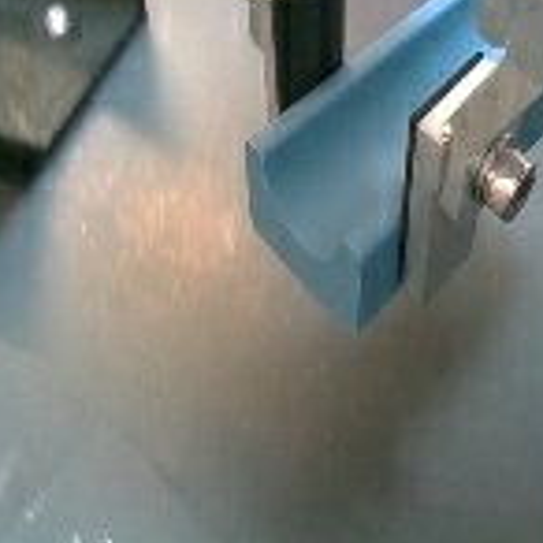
In three-dimensional space, how far apart are point column 221, row 187 and point column 158, row 377?
about 0.064 m
Compute the depth of point column 466, row 128 in camera coordinates.
about 0.114 m
what depth is point column 13, row 243 at
about 0.215 m
camera to point column 20, row 399 distance pls
about 0.186 m
How far back from the lens is point column 35, row 98?
about 0.240 m
